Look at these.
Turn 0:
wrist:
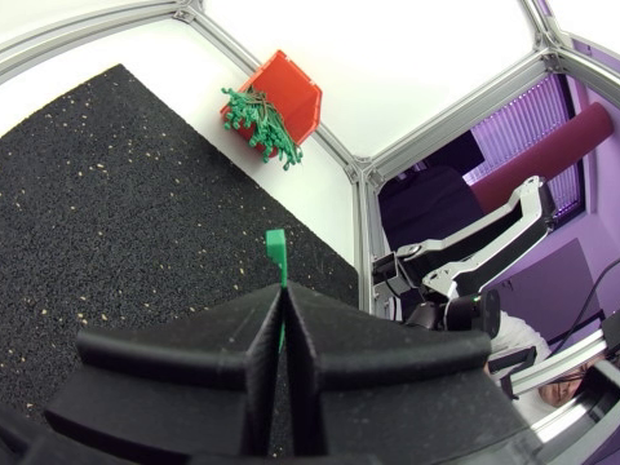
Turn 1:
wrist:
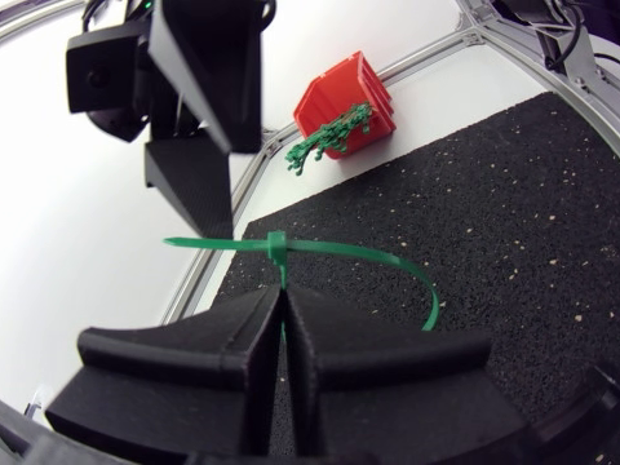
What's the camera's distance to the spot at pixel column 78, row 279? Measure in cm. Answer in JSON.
{"answer_cm": 38.9}

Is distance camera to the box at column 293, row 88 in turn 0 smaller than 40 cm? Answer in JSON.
{"answer": false}

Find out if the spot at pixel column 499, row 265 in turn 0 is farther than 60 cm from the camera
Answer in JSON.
{"answer": false}

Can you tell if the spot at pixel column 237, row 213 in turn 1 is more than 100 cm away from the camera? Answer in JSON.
{"answer": false}

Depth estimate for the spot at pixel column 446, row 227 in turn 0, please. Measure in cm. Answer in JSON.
{"answer_cm": 101.3}

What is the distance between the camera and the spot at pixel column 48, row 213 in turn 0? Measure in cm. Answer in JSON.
{"answer_cm": 19.1}

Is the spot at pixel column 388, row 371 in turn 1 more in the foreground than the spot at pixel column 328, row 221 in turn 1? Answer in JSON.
{"answer": true}

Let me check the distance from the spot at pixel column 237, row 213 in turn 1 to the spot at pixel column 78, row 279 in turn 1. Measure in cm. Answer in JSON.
{"answer_cm": 39.6}

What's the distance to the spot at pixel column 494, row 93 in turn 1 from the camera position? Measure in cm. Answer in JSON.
{"answer_cm": 35.7}

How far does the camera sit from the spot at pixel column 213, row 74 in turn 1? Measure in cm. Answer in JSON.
{"answer_cm": 8.2}

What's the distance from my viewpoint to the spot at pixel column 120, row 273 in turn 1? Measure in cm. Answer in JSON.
{"answer_cm": 46.2}

